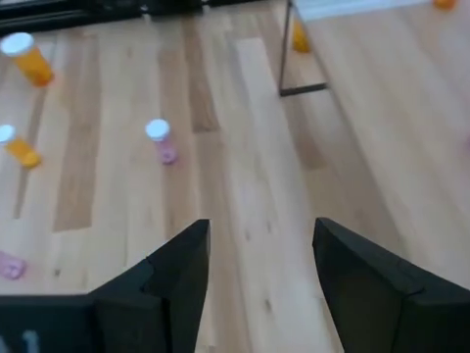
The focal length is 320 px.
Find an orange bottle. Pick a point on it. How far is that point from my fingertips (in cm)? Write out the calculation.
Where the fingertips would meet: pixel (264, 231), depth ≈ 10.9 cm
Orange bottle: pixel (17, 45), depth ≈ 46.0 cm
Forward = object depth - fingertip depth = 46.0 - 10.9 = 35.1 cm
Right of the fingertips ≈ -32.9 cm
Down from the fingertips ≈ -21.3 cm
Total distance = sqrt(forward^2 + right^2 + down^2) = sqrt(35.1^2 + (-32.9)^2 + (-21.3)^2) = 52.6 cm
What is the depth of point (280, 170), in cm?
40.1
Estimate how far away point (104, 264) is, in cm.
35.2
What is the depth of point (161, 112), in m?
0.463
